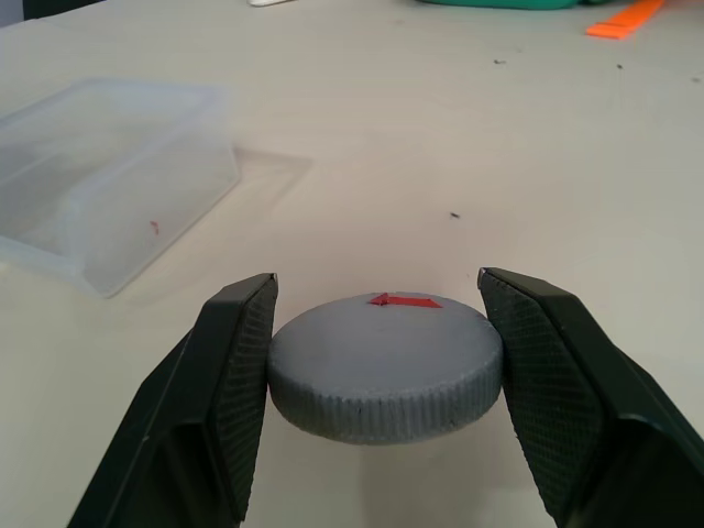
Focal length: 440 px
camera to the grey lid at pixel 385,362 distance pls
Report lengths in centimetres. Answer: 7.7 cm
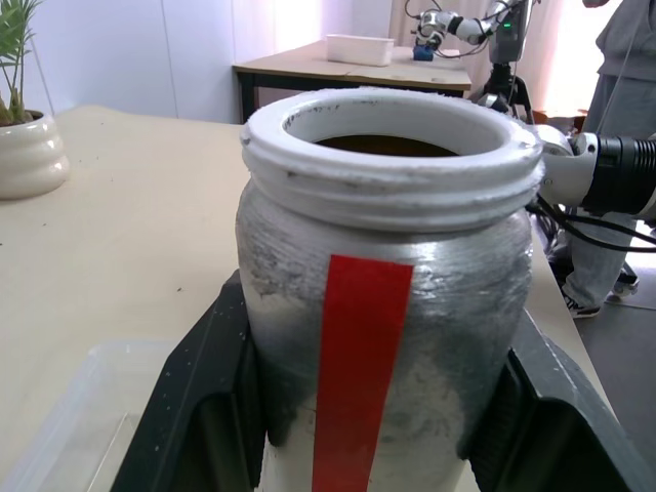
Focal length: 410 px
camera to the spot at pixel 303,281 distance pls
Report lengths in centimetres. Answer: 5.6 cm
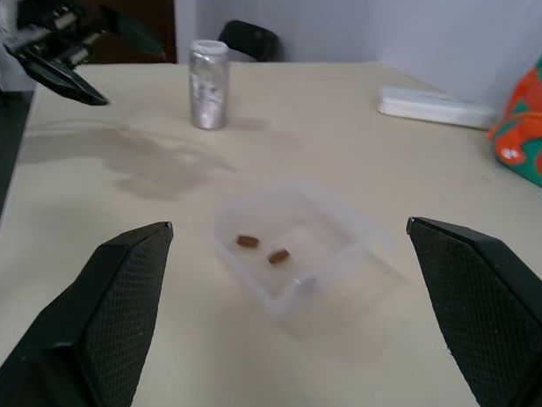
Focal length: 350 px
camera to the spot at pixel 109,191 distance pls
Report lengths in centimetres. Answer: 34.1 cm
